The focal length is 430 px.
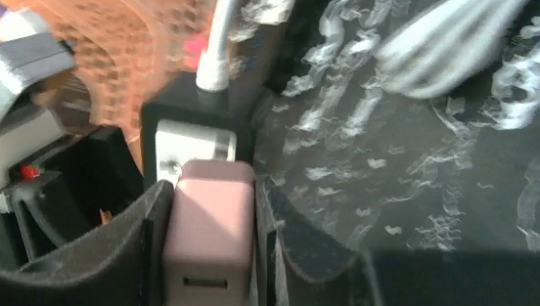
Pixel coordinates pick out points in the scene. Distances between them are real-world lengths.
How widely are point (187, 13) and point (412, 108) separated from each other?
32.8cm

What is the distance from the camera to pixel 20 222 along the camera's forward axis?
0.185 meters

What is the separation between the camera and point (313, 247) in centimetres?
8.5

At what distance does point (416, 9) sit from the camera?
1.036 feet

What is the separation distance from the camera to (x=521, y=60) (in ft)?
0.826

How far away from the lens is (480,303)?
34 mm

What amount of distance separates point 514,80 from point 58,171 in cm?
25.7

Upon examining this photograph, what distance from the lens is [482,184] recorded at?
0.828ft

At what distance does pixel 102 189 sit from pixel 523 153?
0.778 feet

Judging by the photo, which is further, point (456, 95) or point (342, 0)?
point (342, 0)

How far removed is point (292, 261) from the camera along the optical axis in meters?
0.077

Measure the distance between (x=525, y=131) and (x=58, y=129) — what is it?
10.18 inches

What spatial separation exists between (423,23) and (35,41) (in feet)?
0.774

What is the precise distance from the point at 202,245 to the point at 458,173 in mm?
198

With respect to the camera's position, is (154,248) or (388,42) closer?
(154,248)

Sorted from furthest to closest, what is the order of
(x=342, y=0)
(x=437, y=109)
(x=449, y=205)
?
(x=342, y=0)
(x=437, y=109)
(x=449, y=205)

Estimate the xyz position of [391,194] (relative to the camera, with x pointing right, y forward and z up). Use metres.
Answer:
(0.082, 0.296, -0.028)

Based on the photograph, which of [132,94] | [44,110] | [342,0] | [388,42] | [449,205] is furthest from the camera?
[132,94]

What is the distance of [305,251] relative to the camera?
8.3 cm

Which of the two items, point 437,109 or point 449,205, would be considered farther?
point 437,109

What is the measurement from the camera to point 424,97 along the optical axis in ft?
0.955

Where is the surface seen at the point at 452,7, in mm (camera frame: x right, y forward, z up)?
(115, 273, 92)

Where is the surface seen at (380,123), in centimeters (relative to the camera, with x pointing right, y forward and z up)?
(8.0, 31.7, 2.2)
